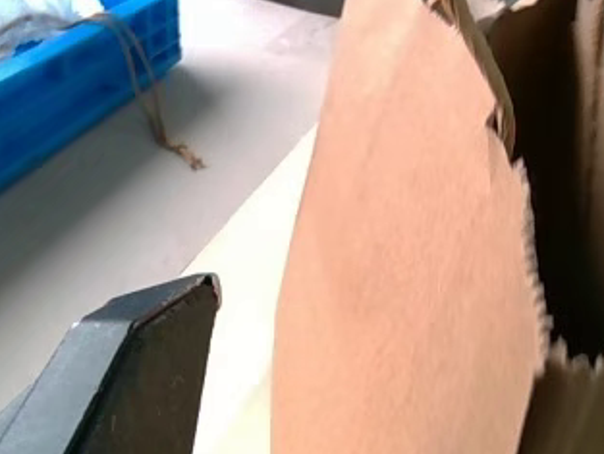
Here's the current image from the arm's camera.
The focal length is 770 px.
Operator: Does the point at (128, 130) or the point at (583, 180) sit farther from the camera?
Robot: point at (128, 130)
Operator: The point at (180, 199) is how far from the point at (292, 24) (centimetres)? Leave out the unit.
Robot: 30.4
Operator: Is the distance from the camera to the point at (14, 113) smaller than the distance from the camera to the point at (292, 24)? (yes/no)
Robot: Yes
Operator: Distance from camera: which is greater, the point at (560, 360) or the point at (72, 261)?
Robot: point at (72, 261)
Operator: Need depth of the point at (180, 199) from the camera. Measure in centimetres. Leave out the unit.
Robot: 38.5
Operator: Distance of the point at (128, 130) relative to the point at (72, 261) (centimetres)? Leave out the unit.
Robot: 12.4
